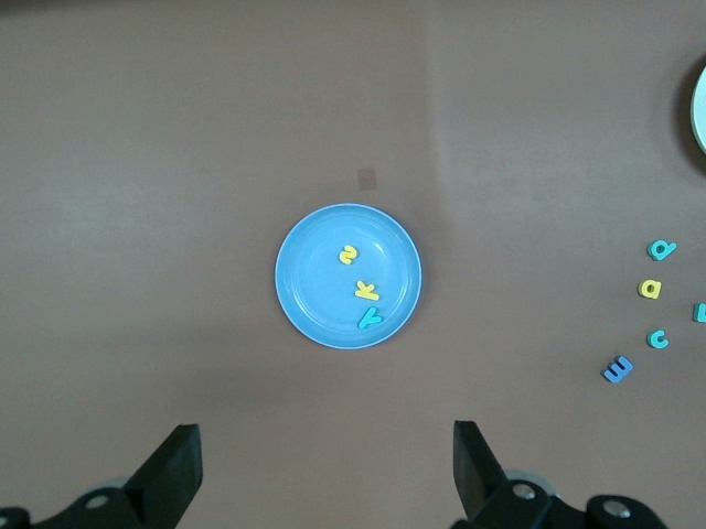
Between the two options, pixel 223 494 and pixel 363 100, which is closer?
pixel 363 100

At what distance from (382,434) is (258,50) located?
56.8cm

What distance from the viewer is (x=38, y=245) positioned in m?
0.613

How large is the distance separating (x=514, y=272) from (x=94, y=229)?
0.599 meters

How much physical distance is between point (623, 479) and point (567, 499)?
3.31 inches

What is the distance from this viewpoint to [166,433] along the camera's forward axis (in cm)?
62.4

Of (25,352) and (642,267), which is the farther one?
(25,352)

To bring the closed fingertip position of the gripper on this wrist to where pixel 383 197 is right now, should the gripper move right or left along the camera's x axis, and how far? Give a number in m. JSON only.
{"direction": "right", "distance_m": 0.047}

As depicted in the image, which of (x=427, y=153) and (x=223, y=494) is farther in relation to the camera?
(x=223, y=494)

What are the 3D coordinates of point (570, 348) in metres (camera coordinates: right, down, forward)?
(0.301, 0.112, 0.596)

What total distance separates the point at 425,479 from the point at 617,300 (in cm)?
37.2

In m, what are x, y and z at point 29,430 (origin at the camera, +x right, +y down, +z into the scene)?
(-0.487, 0.240, 0.631)

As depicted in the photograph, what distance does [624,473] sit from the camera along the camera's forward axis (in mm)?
604

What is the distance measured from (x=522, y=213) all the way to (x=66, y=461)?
0.755 m

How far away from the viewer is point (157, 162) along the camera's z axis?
60.0 centimetres

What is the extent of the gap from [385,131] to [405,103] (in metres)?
0.047

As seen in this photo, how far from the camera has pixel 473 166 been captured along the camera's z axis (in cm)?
58.5

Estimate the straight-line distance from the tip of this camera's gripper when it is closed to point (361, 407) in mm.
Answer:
468

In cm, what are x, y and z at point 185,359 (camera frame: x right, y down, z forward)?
(-24.7, 13.1, 61.6)

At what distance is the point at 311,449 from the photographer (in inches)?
24.33

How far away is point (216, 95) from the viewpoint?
23.28 inches

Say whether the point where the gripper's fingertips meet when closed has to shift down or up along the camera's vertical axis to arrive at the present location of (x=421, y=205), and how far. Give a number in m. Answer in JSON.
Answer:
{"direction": "up", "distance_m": 0.150}

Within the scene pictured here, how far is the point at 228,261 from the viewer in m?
0.605

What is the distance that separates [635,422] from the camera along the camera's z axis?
0.599 meters

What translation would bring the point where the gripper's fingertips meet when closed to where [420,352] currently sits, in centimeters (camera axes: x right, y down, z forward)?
(10.1, 5.5, 44.0)
